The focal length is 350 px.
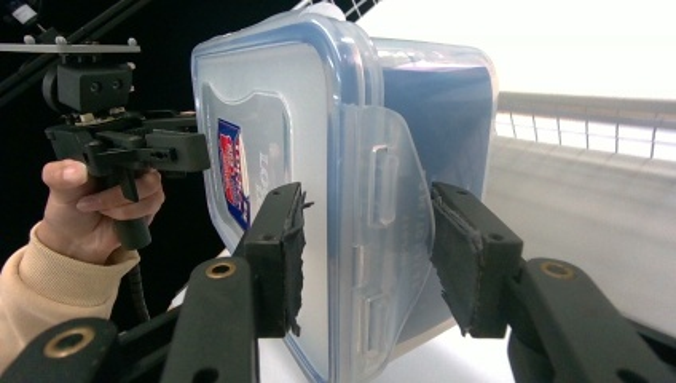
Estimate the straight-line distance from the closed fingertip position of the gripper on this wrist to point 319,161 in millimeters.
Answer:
22

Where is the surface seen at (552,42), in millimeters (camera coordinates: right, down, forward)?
(337, -233, 538)

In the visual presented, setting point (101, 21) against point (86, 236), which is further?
point (101, 21)

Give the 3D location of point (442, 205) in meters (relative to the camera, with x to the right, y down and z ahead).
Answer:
(0.029, 0.004, 0.095)

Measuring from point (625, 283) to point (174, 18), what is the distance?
120.5cm

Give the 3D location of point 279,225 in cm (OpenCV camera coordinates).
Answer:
(-1.3, 0.8, 7.9)

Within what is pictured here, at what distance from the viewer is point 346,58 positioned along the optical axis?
0.285 feet

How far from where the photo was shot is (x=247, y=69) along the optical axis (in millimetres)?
181

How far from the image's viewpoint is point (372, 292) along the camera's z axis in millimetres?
106

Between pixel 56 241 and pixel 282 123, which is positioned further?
pixel 56 241

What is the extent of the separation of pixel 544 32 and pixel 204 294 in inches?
26.77

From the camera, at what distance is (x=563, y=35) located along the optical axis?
534 mm

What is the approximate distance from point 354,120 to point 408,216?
0.034m

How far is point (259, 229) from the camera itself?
3.05 inches

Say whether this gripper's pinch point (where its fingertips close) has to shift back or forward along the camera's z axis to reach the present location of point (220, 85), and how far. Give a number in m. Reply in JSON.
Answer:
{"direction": "forward", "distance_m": 0.114}

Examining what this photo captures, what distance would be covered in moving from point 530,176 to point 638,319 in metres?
0.176

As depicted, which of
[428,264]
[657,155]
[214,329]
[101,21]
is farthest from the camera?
[101,21]

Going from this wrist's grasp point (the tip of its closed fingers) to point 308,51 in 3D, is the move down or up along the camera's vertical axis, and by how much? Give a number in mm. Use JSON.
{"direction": "up", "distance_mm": 49}

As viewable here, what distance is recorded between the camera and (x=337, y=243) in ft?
0.314

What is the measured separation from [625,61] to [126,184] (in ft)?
1.903

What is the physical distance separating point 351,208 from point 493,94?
76 mm

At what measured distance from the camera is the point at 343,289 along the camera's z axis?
0.338 ft

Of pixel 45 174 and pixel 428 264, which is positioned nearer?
pixel 428 264

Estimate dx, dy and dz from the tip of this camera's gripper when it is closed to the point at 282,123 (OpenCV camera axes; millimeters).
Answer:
(-33, -37, 42)

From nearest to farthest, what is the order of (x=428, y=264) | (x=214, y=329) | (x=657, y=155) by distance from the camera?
(x=214, y=329)
(x=428, y=264)
(x=657, y=155)

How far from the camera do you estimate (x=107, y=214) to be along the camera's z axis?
0.286 metres

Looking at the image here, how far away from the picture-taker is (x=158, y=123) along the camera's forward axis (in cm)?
27.6
